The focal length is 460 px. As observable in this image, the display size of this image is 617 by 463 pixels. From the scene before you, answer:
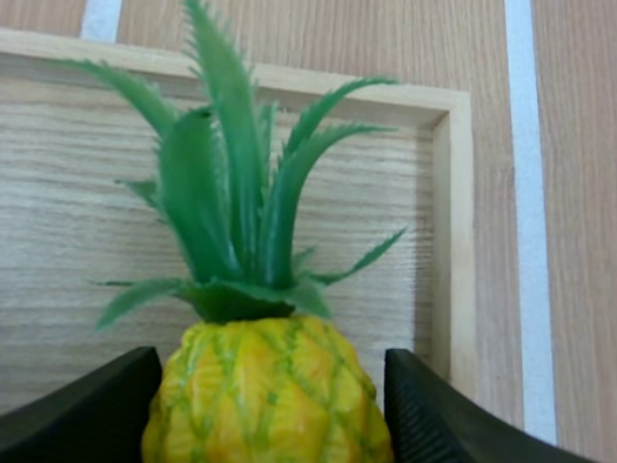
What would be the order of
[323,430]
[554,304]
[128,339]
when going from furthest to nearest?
[554,304] → [128,339] → [323,430]

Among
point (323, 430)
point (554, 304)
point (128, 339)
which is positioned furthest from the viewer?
point (554, 304)

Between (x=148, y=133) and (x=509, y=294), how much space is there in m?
0.139

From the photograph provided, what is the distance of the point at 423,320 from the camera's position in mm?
149

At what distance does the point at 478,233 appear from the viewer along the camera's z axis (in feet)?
0.550

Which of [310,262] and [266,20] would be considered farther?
[266,20]

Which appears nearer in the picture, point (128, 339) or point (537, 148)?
point (128, 339)

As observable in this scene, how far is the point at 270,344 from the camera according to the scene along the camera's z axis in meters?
0.095

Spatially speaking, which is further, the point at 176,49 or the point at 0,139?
the point at 176,49

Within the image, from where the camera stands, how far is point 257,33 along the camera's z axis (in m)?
0.174

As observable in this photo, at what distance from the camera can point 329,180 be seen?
0.512 feet

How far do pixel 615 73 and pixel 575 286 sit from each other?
0.096 meters

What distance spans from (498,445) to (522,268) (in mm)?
115

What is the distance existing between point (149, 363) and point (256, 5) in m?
0.137

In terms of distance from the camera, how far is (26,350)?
135 mm

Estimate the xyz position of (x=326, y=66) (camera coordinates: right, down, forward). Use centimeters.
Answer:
(0.7, -6.3, 17.5)

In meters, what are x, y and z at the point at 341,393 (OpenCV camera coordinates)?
(0.007, 0.033, 0.091)

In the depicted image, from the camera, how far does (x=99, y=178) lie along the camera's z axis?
0.485 ft

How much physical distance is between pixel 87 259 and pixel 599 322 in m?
0.181

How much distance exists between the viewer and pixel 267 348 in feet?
0.307

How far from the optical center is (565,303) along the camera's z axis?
16.5 centimetres

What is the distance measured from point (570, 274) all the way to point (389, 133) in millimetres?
87

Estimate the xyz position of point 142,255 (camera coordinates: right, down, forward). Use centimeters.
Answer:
(-5.2, 0.8, 14.4)
